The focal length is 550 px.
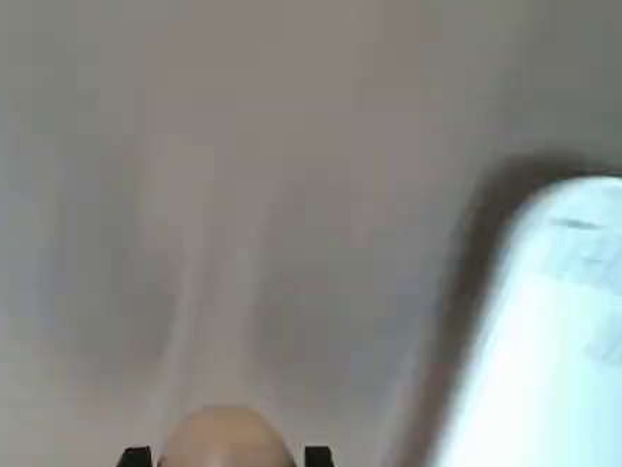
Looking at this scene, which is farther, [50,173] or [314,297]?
[314,297]

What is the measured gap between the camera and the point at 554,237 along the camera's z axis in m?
0.224

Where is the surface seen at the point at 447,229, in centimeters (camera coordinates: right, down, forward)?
(5.1, -0.1, 21.6)

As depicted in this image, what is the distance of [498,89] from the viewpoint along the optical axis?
21.1 cm

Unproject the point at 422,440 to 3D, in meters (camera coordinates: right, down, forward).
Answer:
(0.047, 0.087, 0.231)

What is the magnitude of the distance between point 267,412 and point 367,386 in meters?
0.041

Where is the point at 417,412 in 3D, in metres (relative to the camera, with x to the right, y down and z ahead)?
(0.044, 0.074, 0.228)

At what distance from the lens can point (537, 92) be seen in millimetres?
214

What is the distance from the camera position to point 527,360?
9.13 inches

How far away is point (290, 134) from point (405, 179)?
46 millimetres

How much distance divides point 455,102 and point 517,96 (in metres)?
0.024

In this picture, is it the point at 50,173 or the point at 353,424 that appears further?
the point at 353,424

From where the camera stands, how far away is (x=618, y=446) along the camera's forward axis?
249 mm

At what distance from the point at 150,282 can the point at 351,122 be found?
0.093m

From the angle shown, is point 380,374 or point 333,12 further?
point 380,374

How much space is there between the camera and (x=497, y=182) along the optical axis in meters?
0.217

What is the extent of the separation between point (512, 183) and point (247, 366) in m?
0.123

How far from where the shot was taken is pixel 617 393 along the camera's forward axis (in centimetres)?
24.4

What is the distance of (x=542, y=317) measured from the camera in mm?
230

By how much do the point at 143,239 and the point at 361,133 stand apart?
0.087 meters

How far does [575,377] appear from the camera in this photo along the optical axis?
0.781 feet
